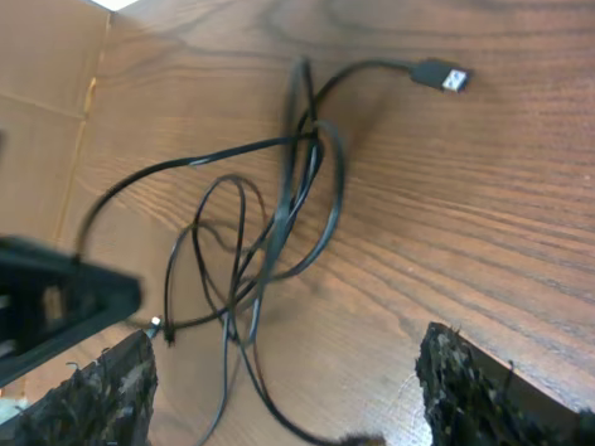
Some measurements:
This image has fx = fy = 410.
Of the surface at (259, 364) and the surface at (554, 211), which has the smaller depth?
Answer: The surface at (554, 211).
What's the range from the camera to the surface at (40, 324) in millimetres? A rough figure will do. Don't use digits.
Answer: One hundred eighty-five millimetres.
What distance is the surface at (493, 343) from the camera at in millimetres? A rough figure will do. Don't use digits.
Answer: Two hundred thirty-seven millimetres.
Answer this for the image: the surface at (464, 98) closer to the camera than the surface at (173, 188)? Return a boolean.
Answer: True
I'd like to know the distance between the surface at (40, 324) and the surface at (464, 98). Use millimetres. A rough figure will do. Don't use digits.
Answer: Two hundred seventy-six millimetres.
